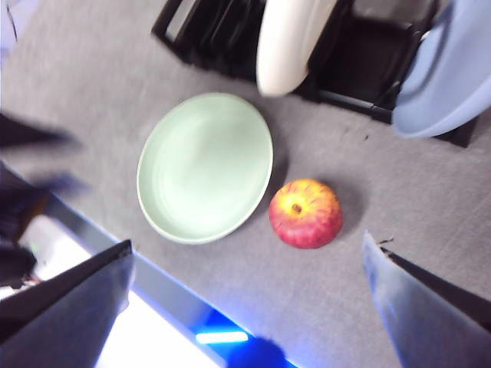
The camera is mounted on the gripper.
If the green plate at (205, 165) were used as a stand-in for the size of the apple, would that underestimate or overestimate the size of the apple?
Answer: Overestimate.
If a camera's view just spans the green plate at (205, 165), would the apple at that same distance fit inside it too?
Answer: Yes.
